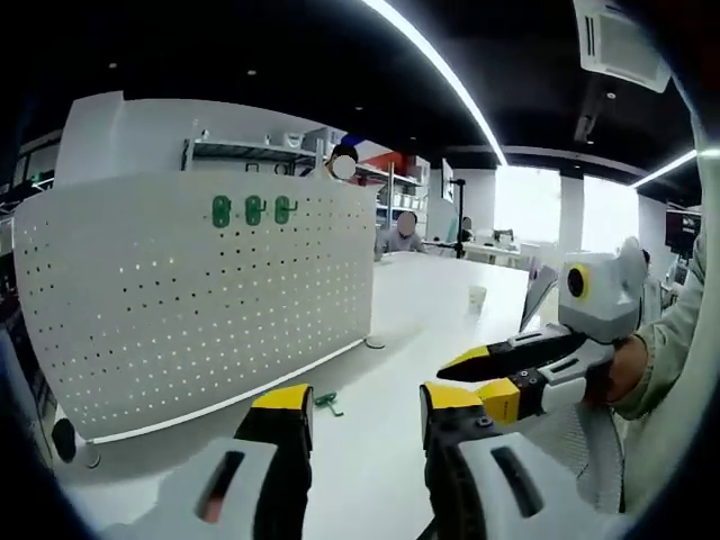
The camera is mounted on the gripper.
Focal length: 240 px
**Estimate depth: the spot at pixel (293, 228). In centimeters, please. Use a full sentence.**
The range from the camera to the spot at pixel (293, 228) is 37.6 cm.

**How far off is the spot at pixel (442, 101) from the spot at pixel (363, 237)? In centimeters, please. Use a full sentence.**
The straight-line distance between the spot at pixel (363, 237) and the spot at pixel (442, 101) is 353.0 cm.

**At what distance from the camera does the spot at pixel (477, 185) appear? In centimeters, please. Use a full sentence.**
The spot at pixel (477, 185) lies at roughly 515.8 cm from the camera.

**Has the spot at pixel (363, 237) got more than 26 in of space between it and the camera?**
no

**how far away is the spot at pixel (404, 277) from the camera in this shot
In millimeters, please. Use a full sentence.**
The distance from the camera to the spot at pixel (404, 277) is 1246 mm.

